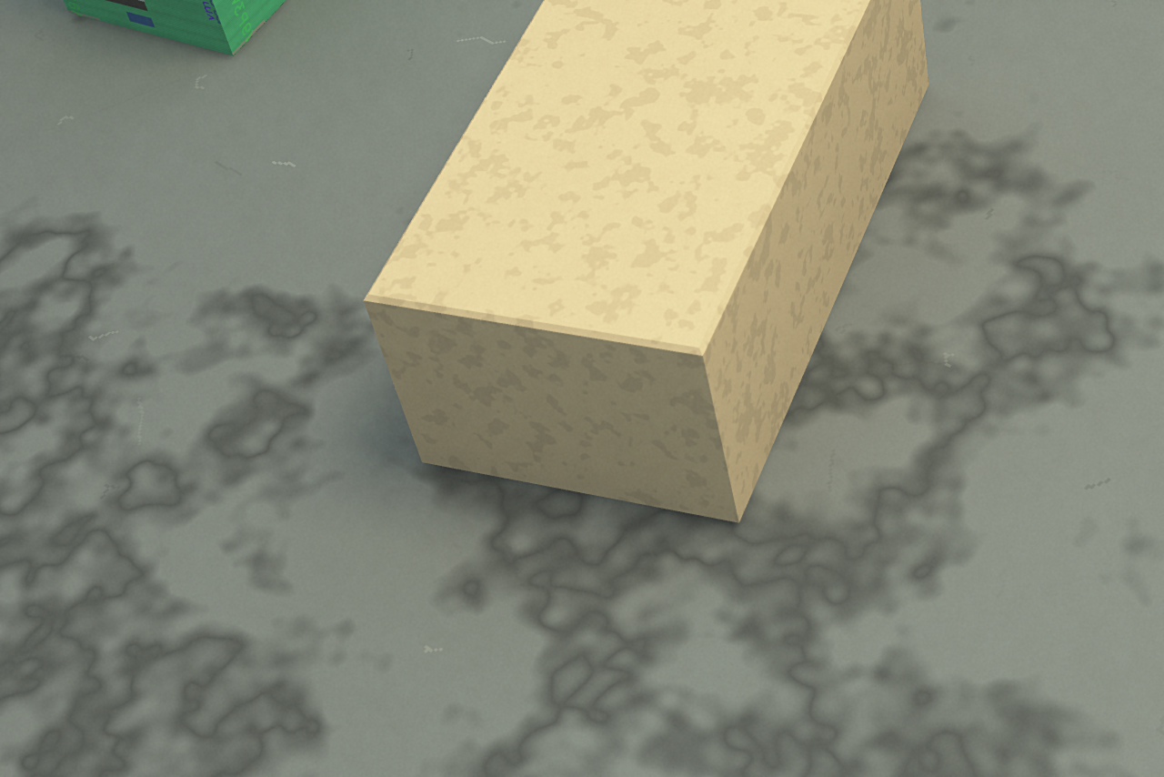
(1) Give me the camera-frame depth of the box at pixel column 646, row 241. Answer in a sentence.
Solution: From the viewpoint of this photo, the box at pixel column 646, row 241 is 0.369 meters away.
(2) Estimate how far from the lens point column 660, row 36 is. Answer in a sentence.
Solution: The distance from the camera to point column 660, row 36 is 0.404 meters.
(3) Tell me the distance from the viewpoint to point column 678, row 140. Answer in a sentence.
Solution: Point column 678, row 140 appears at a camera distance of 0.384 meters.
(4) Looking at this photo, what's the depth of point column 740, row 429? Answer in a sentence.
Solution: The camera is separated from point column 740, row 429 by 0.373 meters.
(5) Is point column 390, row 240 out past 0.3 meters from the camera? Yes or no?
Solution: Yes
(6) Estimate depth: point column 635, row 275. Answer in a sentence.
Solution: The estimated depth of point column 635, row 275 from the camera is 0.365 meters.
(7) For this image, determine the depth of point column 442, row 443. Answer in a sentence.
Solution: From the viewpoint of this photo, point column 442, row 443 is 0.396 meters away.
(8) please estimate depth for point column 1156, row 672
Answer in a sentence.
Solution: As far as I can tell, point column 1156, row 672 is 0.347 meters from the camera.
